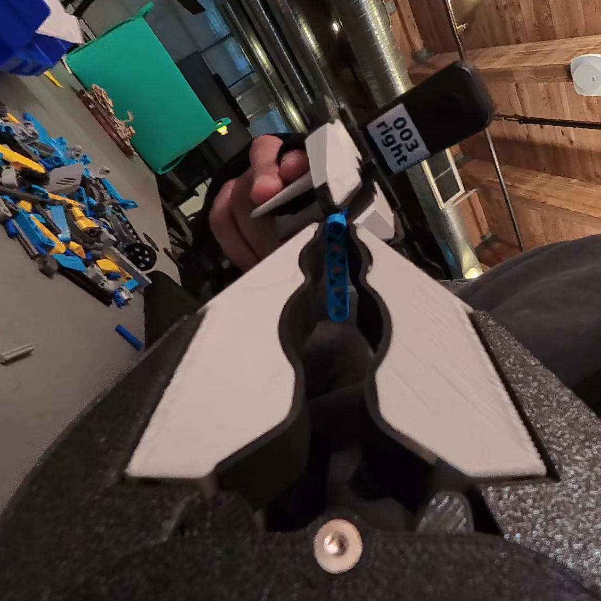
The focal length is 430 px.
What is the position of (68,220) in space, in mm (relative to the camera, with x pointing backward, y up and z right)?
(-373, 69, -188)

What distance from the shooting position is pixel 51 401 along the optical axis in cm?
22.7

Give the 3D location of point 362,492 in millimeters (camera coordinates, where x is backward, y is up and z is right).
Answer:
(-272, -117, 41)

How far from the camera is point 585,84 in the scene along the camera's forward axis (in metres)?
2.39

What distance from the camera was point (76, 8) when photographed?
4466 millimetres

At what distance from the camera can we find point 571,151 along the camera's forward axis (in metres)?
3.35

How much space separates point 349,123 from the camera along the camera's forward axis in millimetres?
241

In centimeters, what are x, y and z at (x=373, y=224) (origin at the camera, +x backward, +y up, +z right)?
(-17.9, 3.3, 3.2)

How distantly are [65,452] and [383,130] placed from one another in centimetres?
26.6

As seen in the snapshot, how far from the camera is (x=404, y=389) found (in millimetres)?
76

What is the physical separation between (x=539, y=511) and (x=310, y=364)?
318 millimetres

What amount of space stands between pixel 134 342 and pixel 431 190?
14.108 feet

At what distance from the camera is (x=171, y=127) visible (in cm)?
137.9

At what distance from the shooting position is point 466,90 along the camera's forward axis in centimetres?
24.1

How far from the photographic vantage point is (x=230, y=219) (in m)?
0.26
